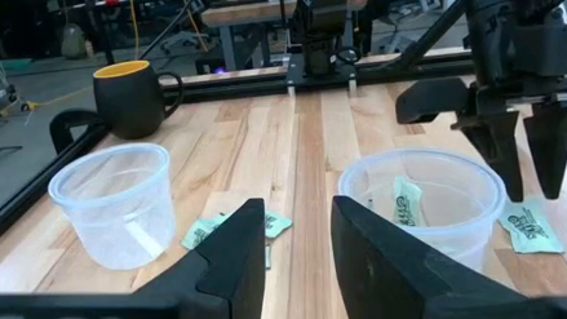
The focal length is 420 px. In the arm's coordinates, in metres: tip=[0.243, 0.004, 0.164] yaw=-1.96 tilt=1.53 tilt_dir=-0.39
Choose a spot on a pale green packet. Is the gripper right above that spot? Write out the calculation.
Pale green packet: pixel (523, 221)
Where the gripper would land: below the picture
Error right in the picture ≈ 0.196 m
Error up in the picture ≈ 0.213 m
Picture right, in the arm's axes = (cos(yaw), sin(yaw)) = (cos(-1.96), sin(-1.96)) = (-0.379, -0.925)
Picture up, in the arm's axes = (-sin(yaw), cos(yaw)) = (0.925, -0.379)
Move = error right · picture right + error up · picture up = 0.196 · (-0.379, -0.925) + 0.213 · (0.925, -0.379) = (0.123, -0.262) m
Goal = tip + move = (0.243, 0.004) + (0.123, -0.262) = (0.366, -0.258) m
Length of the move = √(0.123² + (-0.262)²) = 0.289 m
Lined up (within 0.02 m)? 0.289 ≥ 0.02, so no
